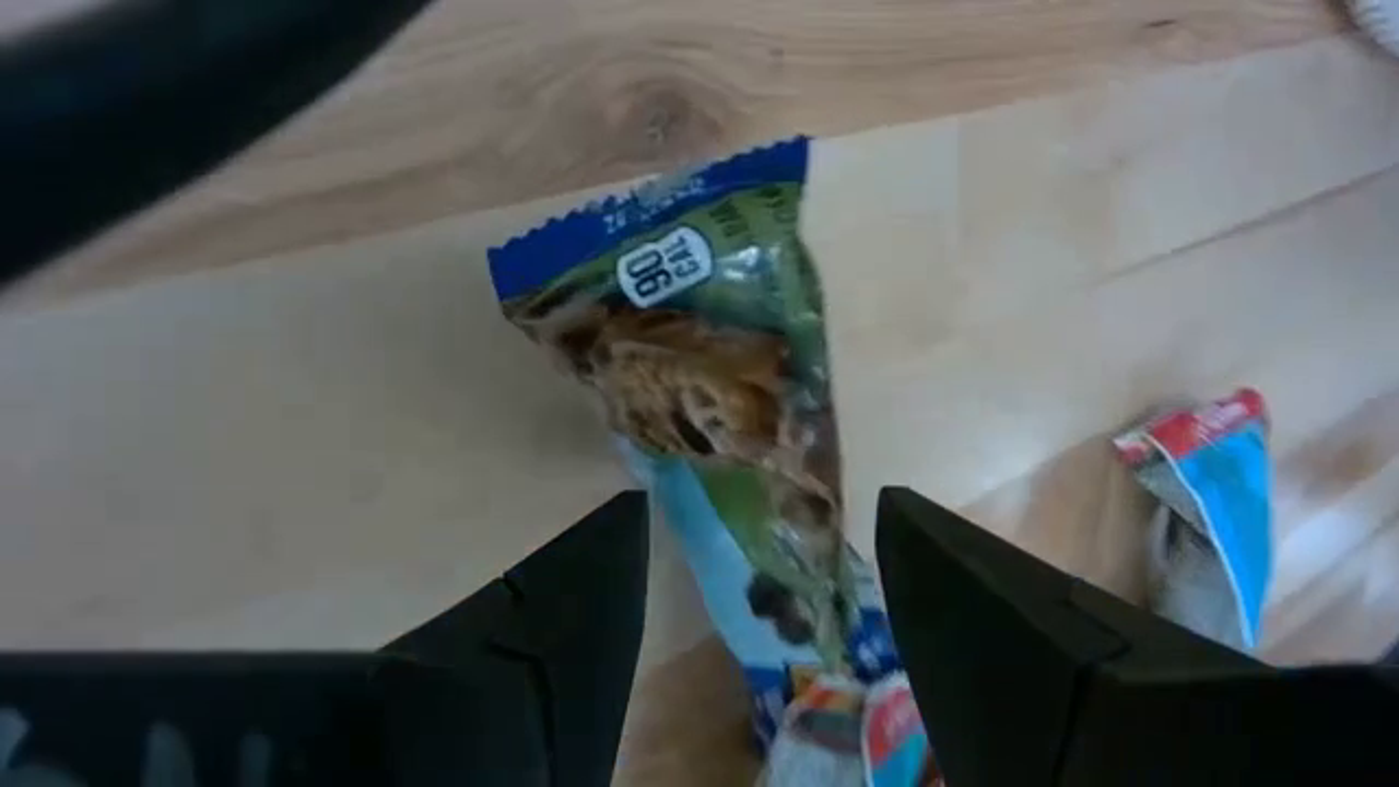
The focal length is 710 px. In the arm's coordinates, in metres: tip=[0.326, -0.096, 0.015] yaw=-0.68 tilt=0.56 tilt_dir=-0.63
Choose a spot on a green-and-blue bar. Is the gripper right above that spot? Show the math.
Green-and-blue bar: at (733, 473)
Spot straight below the gripper: (770, 524)
Gap right in the picture ≈ -0.005 m
Gap up in the picture ≈ 0.010 m
Picture right, in the arm's axes = (cos(yaw), sin(yaw)) = (cos(-0.68), sin(-0.68)) = (0.778, -0.629)
Picture up, in the arm's axes = (-sin(yaw), cos(yaw)) = (0.629, 0.778)
Move = gap right × picture right + gap up × picture up = -0.005 × (0.778, -0.629) + 0.010 × (0.629, 0.778) = (0.002, 0.011) m
Goal = tip + move = (0.326, -0.096) + (0.002, 0.011) = (0.328, -0.085) m
Length of the move = √(0.002² + 0.011²) = 0.011 m
Lined up (within 0.02 m)? 0.011 < 0.02, so yes
